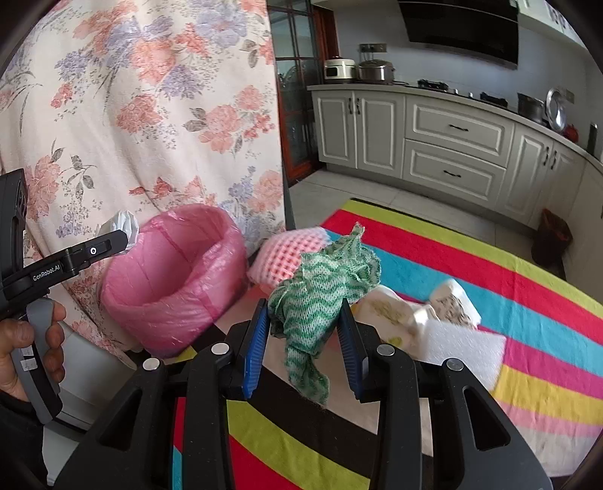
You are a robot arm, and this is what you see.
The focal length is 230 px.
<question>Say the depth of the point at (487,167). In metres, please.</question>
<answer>1.056 metres</answer>
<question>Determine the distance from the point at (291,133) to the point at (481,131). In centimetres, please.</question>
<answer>152.4 centimetres</answer>
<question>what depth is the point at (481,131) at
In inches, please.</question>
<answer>37.7 inches</answer>
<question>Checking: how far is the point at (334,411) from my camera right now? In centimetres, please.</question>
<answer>18.9 centimetres</answer>
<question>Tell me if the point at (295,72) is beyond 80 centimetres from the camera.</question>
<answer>Yes</answer>
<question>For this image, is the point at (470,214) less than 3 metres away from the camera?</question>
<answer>Yes</answer>
